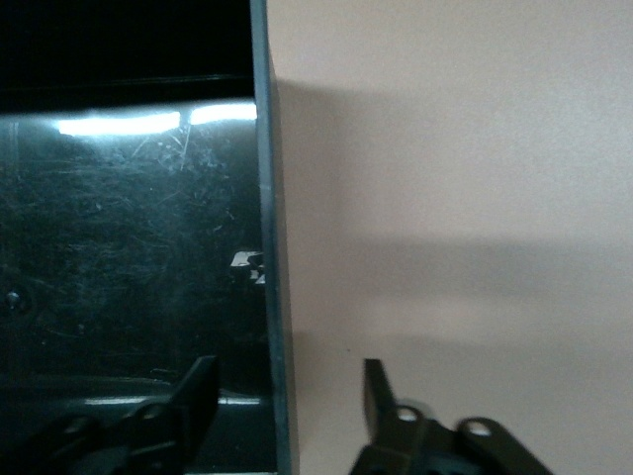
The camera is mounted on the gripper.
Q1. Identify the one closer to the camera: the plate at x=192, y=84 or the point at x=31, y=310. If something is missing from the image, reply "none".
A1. none

